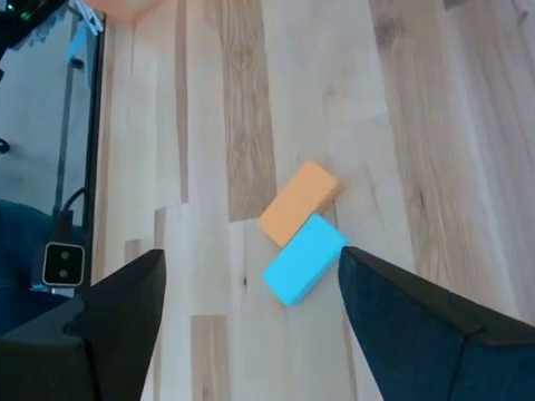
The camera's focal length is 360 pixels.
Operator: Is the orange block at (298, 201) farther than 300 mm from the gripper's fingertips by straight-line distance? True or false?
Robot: false
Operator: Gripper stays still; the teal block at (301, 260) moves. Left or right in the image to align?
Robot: left
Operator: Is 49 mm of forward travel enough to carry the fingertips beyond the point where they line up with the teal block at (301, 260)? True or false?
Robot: false
